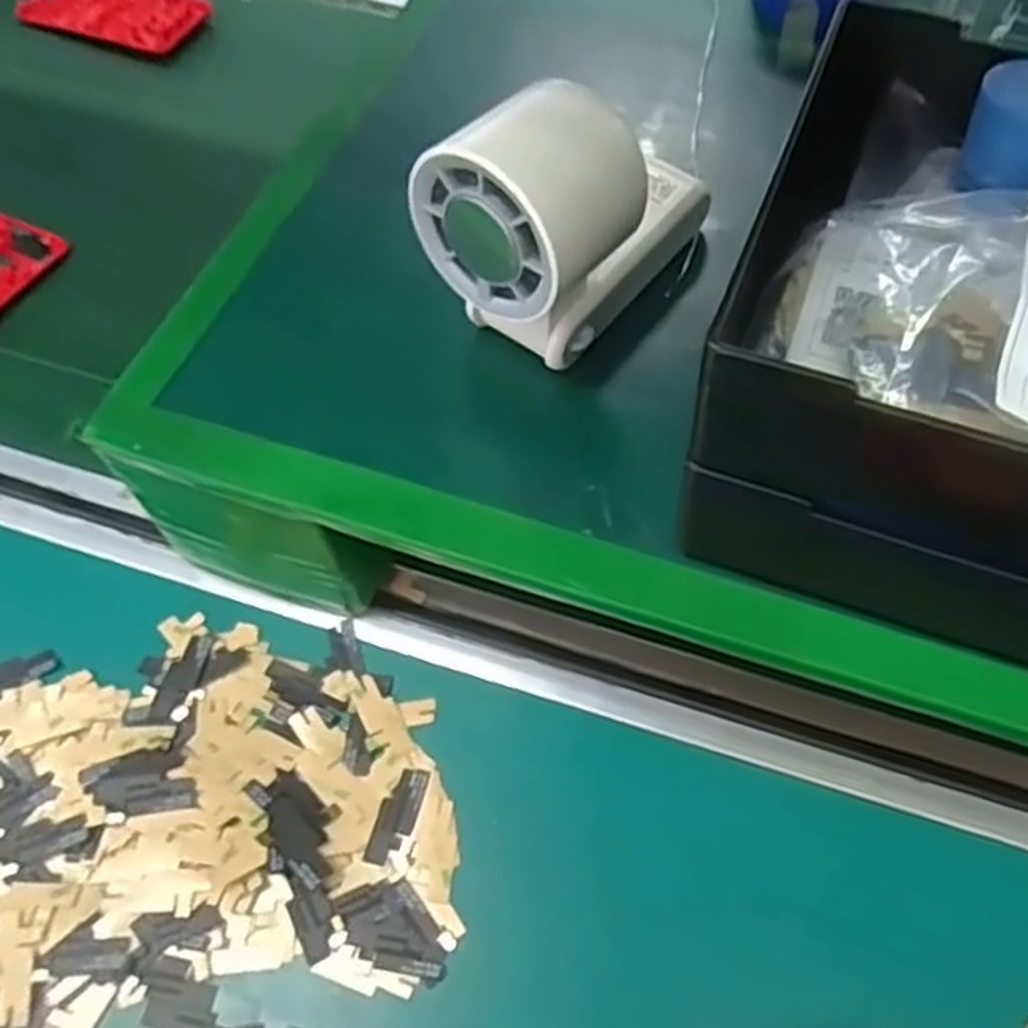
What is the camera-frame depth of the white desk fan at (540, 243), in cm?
34.3
